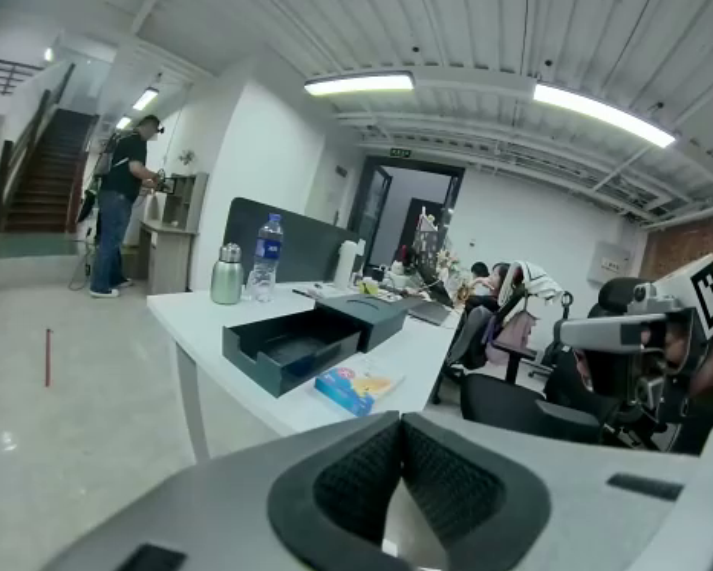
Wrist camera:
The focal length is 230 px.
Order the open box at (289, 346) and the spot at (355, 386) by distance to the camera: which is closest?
the spot at (355, 386)
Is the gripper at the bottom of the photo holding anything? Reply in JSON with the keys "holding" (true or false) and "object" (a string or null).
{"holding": false, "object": null}
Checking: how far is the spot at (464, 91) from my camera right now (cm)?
186 cm
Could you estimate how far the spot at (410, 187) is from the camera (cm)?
400 cm
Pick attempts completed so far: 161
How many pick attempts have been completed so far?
161 pick attempts
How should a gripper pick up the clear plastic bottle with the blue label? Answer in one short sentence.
Grip it gently around the middle and keep it upright so the thin plastic isn't crushed.
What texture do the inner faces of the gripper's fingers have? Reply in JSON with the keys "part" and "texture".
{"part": "inner faces of the gripper fingers", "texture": "bumpy, with a fine repeating pattern"}
